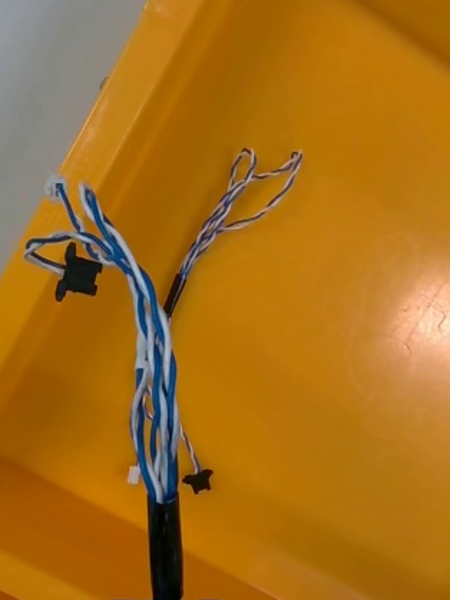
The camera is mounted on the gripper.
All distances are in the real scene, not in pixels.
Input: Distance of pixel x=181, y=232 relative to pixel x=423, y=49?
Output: My estimate is 5.3 in.
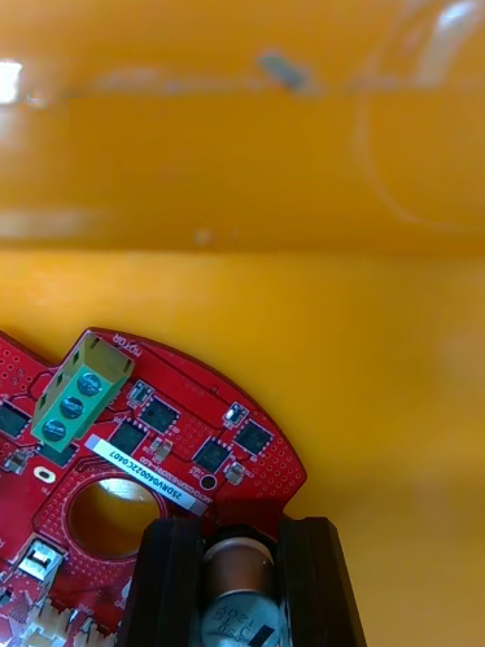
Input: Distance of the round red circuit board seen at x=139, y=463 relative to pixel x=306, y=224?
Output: My estimate is 2.4 in.
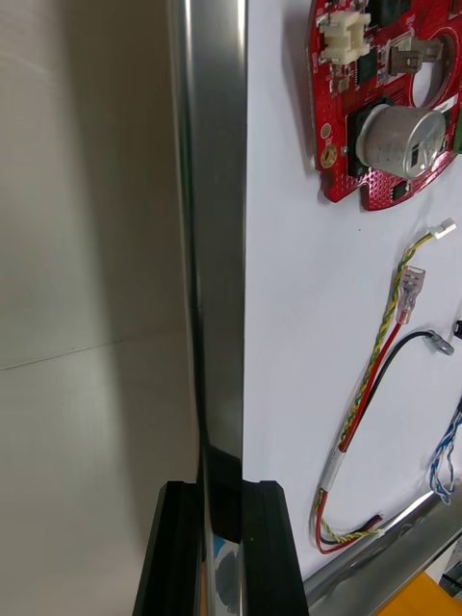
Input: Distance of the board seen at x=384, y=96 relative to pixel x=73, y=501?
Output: My estimate is 7.3 in.
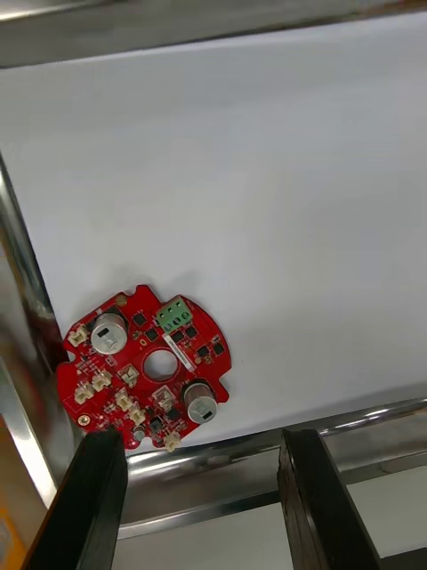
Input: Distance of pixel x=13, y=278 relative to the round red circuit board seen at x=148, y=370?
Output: My estimate is 3.3 in.
